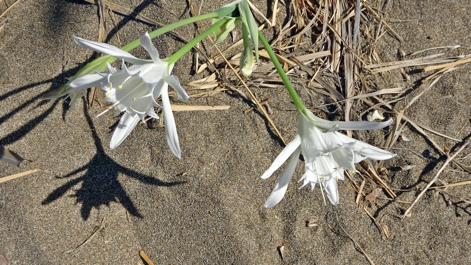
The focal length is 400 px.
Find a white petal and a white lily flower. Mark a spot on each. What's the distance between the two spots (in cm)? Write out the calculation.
White petal: pixel (347, 124), depth ≈ 24.2 cm
White lily flower: pixel (323, 154), depth ≈ 25.2 cm
Gap across the image ≈ 2.2 cm
Depth gap = 25.2 − 24.2 = 1.0 cm
Distance = √(gap across the image² + depth gap²) = √(2.2² + 1.0²) = 2.4 cm
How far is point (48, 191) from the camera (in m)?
0.322
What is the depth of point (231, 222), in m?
0.324
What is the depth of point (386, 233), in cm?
33.2
